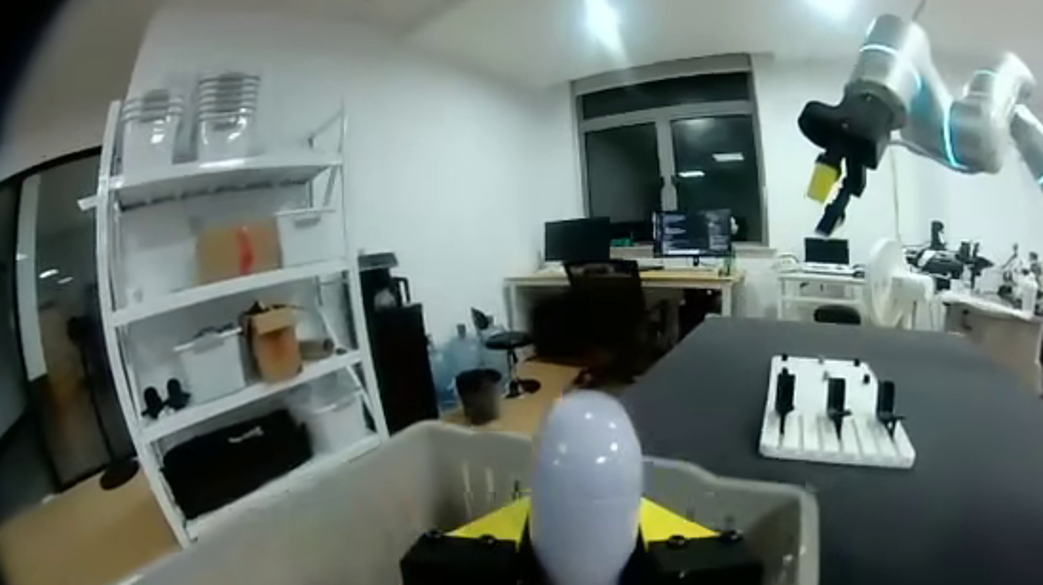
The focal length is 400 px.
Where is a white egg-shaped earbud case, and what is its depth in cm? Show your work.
Pixel: (582, 489)
Endpoints: (532, 502), (641, 502)
Apparent span = 641 − 532 = 109 px
Actual span ≈ 2.4 cm
Distance = focal length × actual span ÷ apparent span = 400 × 2.4 ÷ 109 = 8.8 cm
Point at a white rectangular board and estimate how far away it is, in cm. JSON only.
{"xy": [833, 443], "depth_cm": 30.6}
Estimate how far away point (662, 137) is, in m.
3.090
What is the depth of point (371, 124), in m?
1.868
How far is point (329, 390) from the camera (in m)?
1.712
